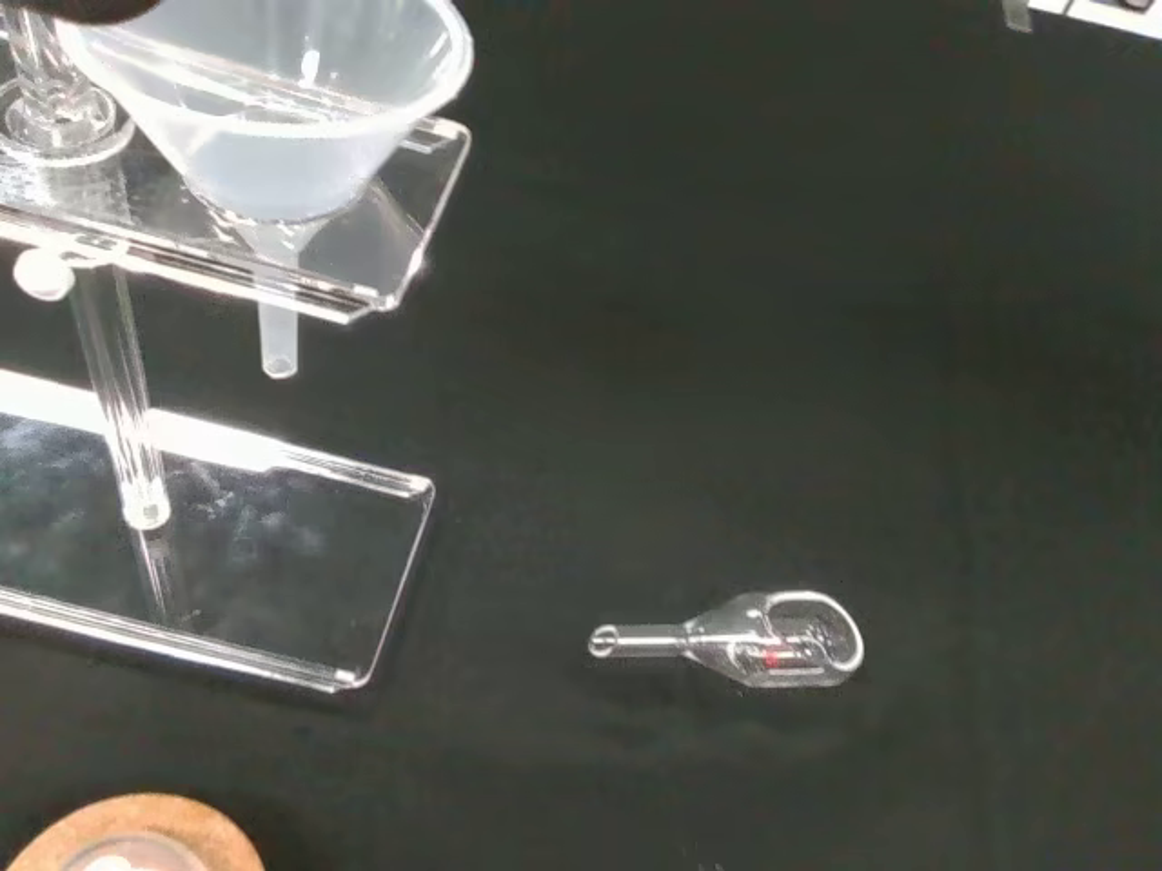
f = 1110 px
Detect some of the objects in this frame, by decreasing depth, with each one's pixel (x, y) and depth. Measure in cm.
- clear glass tube: [785, 639], 42.4 cm
- clear acrylic stand: [126, 521], 42.0 cm
- clear glass tube: [100, 303], 33.2 cm
- round cork ring: [222, 846], 32.9 cm

